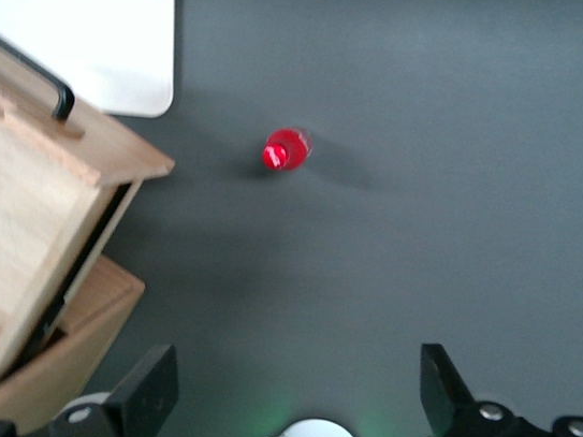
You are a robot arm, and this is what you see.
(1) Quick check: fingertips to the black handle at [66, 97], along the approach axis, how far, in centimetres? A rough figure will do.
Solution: 23 cm
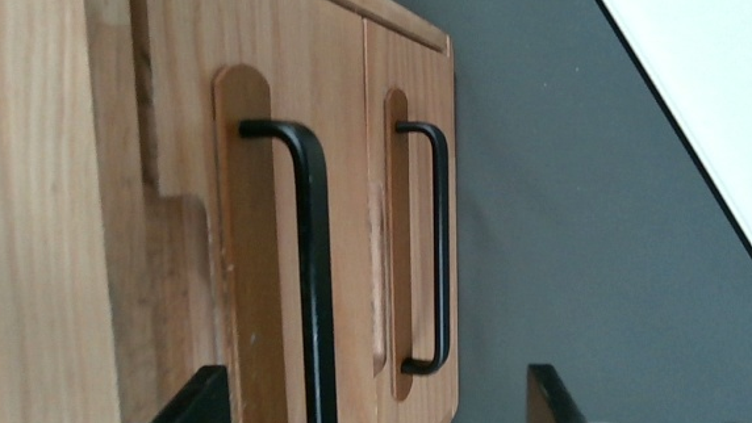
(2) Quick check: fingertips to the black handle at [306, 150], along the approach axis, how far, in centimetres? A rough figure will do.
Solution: 4 cm
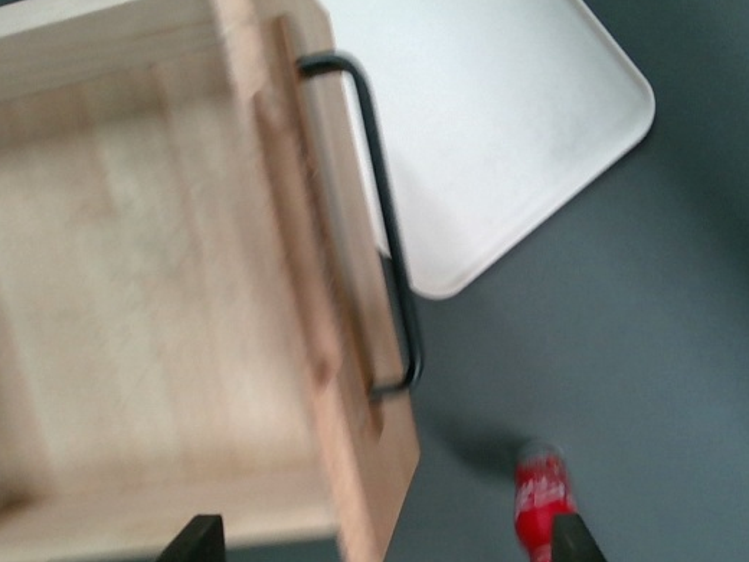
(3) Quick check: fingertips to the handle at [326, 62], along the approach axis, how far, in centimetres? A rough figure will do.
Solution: 11 cm
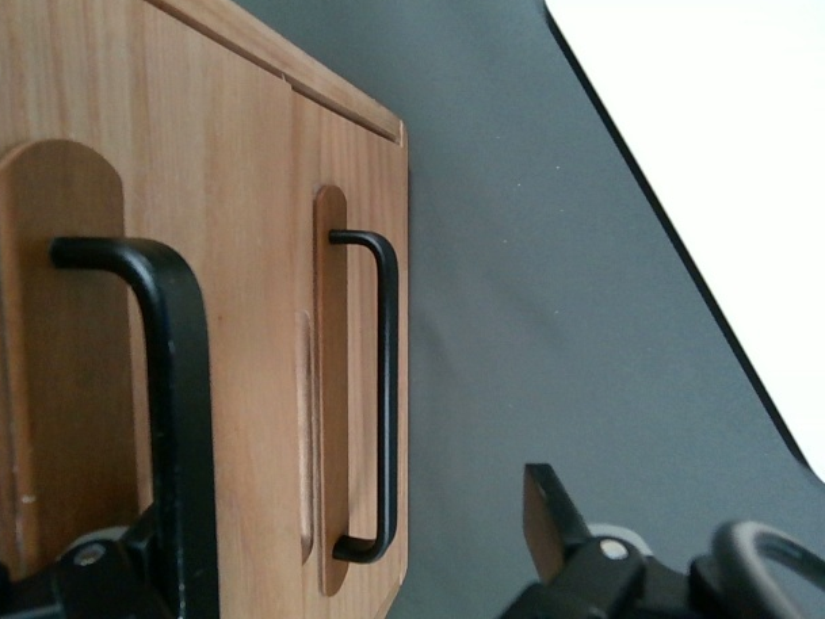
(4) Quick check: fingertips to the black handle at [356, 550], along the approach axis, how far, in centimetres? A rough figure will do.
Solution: 10 cm
